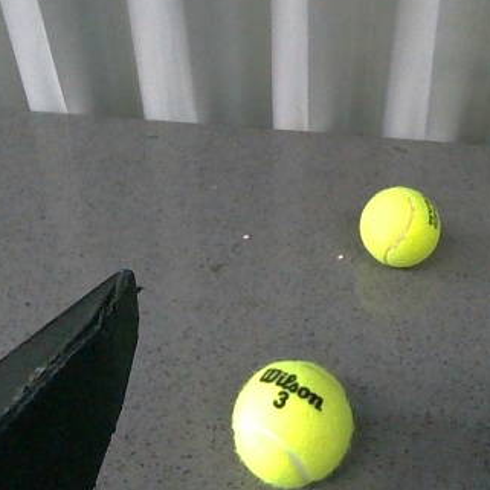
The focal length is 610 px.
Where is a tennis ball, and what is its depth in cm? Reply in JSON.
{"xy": [290, 415], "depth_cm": 32.7}
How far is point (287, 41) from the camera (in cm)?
66.0
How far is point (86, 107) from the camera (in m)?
0.738
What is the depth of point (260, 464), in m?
0.327
